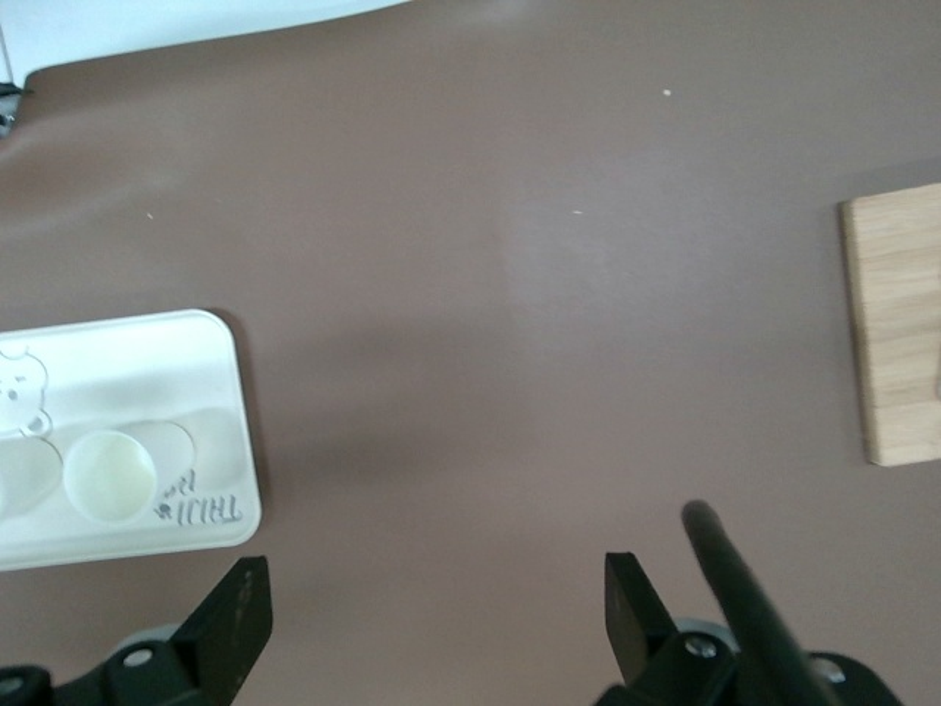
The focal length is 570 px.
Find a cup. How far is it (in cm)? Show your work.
Location: (111, 471)
Endpoints: (77, 509), (140, 446)
Size in the image = √((140 - 77)² + (509 - 446)²) = 89 px
Real size ≈ 7.1 cm
Depth = focal length · real size / size in the image = 570 · 7.1 / 89 = 45.5 cm
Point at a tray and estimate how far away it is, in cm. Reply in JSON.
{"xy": [149, 368], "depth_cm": 52.0}
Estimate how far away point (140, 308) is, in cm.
51.7
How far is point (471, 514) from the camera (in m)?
0.53
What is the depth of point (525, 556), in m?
0.53
